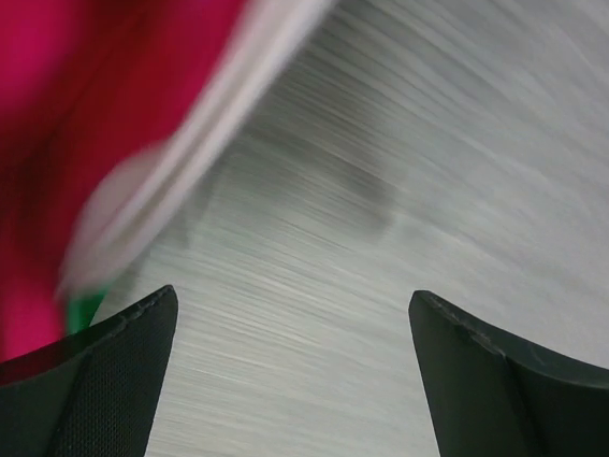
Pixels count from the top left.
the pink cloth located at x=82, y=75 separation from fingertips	10 cm
